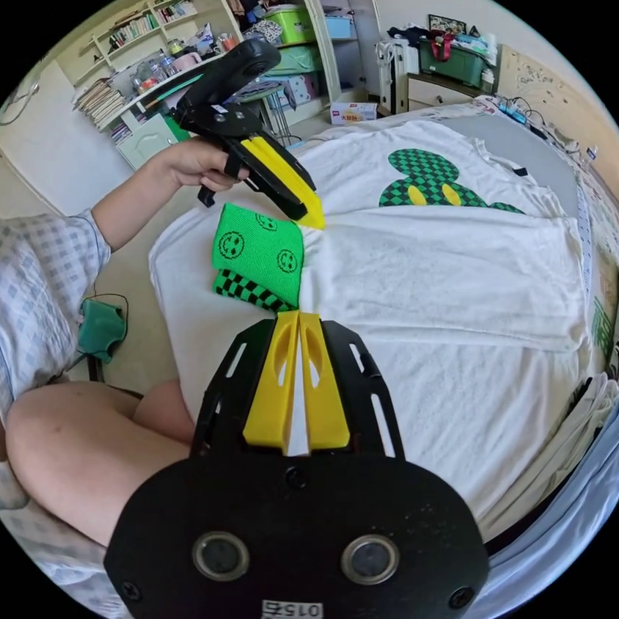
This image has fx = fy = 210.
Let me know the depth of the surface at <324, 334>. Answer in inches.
Estimated at 4.0 in.
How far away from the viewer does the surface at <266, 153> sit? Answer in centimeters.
About 18.9 cm from the camera.
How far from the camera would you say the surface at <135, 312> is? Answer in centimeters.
It's roughly 115.0 cm from the lens.
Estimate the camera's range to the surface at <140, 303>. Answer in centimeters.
Roughly 116.8 cm.
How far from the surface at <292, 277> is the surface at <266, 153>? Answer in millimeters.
Around 144 mm.
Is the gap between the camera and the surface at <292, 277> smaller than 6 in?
No
